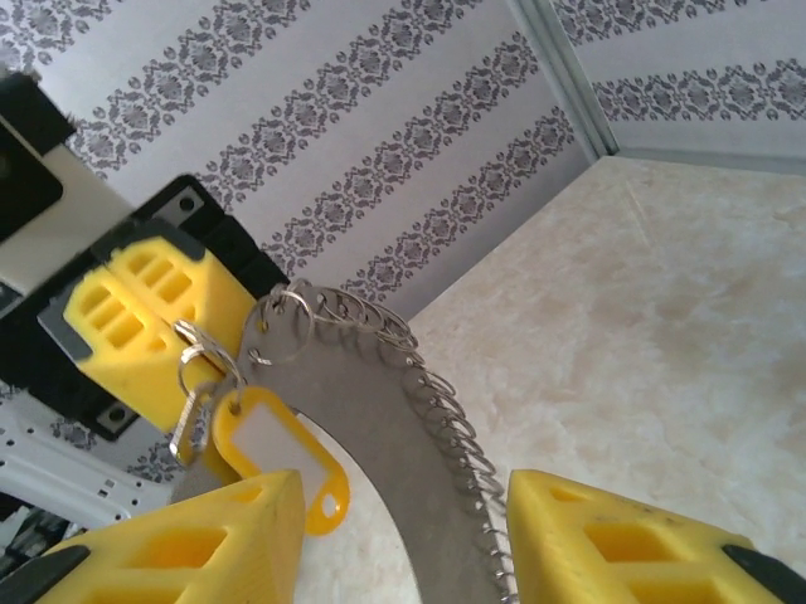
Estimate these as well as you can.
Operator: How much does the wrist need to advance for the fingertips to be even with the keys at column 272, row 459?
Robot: Approx. 3.5cm
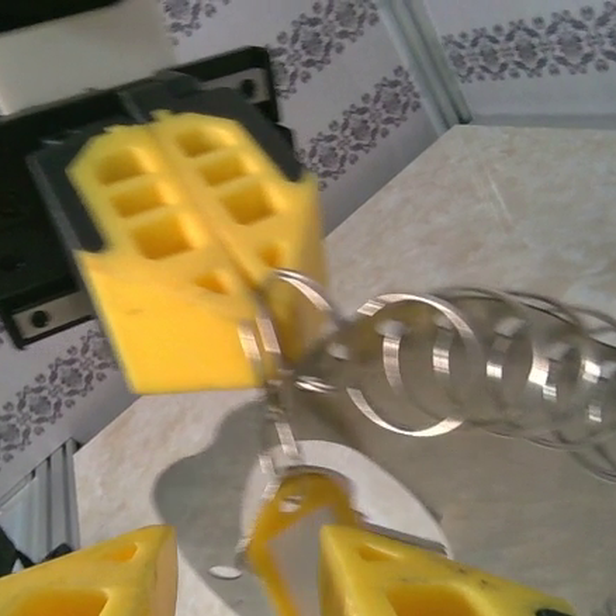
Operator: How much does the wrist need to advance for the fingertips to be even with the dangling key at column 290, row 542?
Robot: Approx. 0.5cm
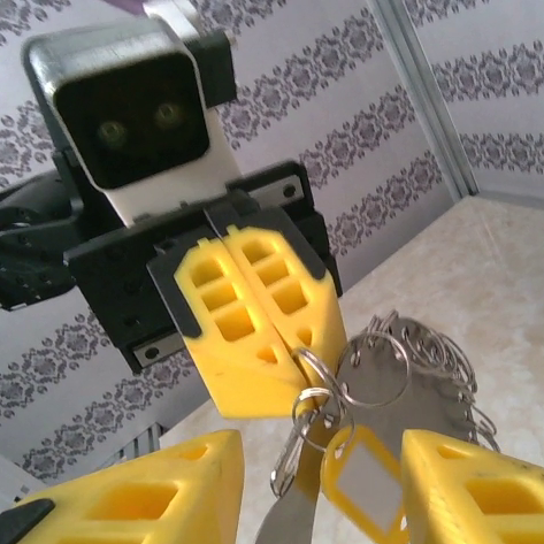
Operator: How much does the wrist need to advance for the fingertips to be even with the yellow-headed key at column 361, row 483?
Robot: Approx. 1.9cm
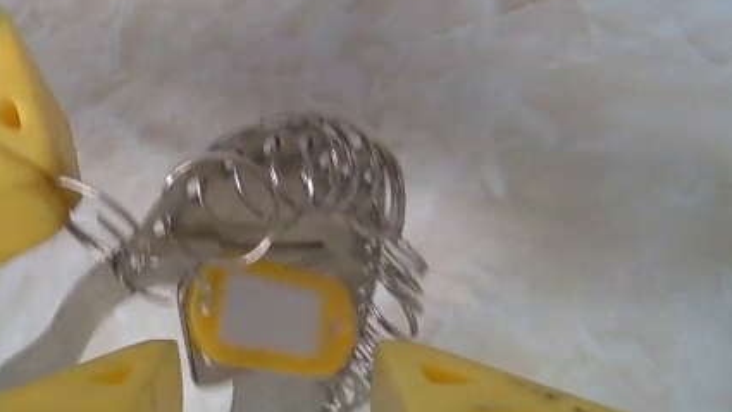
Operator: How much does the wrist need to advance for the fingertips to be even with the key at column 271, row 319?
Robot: Approx. 3.2cm
